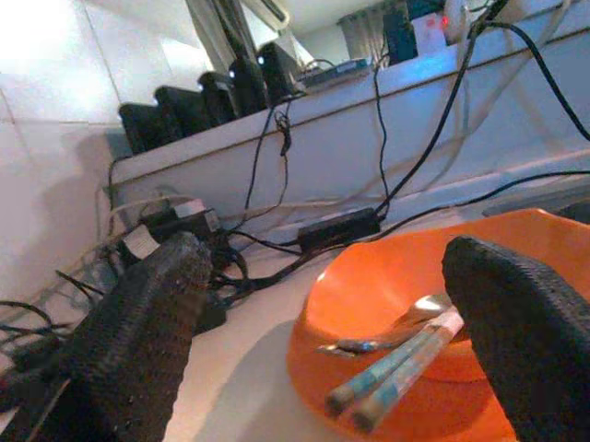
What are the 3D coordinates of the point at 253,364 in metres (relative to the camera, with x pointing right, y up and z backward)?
(-0.037, -0.124, -0.323)

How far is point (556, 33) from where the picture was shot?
0.50 metres

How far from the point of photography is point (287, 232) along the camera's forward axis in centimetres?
65.4

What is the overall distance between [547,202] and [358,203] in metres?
0.26

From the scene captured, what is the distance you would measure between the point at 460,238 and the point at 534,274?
0.093 ft

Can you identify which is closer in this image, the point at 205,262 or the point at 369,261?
the point at 205,262

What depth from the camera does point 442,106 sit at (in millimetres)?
549

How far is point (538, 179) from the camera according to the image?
1.807ft

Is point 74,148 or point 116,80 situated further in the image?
point 116,80

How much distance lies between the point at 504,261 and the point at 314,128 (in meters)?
0.55

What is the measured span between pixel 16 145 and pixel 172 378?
0.68m

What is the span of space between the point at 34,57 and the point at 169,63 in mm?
458

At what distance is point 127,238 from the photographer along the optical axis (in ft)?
1.84

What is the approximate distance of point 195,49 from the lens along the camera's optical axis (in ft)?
4.19

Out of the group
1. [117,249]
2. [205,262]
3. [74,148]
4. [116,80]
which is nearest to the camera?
[205,262]

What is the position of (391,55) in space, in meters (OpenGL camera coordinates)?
(0.158, 0.274, -0.615)

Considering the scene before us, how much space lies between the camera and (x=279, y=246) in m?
0.62

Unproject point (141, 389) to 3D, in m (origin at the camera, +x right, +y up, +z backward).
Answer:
(-0.027, -0.029, -0.064)

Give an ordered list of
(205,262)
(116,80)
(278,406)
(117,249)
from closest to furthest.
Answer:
1. (205,262)
2. (278,406)
3. (117,249)
4. (116,80)

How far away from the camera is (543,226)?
0.27m

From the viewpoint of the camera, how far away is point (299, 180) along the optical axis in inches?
24.92

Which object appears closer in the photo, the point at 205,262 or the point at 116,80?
the point at 205,262

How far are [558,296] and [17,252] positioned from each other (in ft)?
2.18
